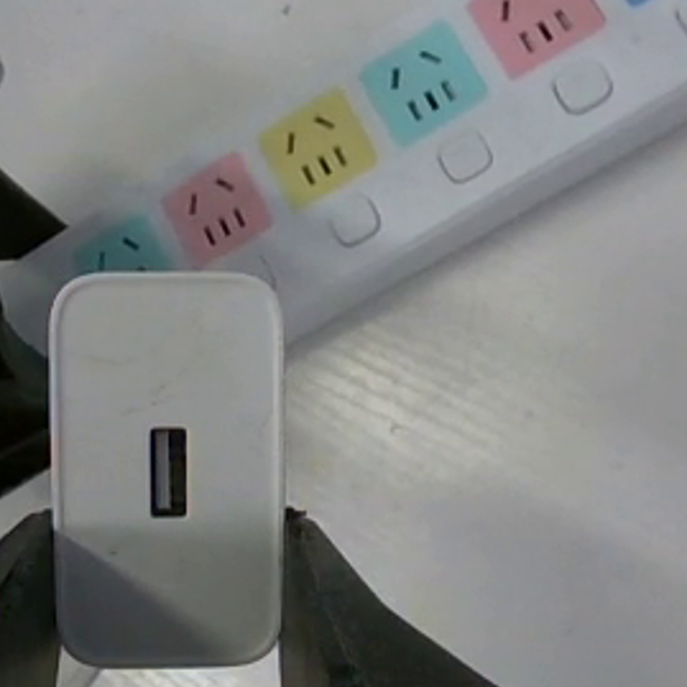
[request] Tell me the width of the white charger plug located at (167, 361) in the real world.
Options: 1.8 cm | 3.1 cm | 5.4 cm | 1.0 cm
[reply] 3.1 cm
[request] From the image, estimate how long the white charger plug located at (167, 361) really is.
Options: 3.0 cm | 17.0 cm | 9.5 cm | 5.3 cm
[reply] 5.3 cm
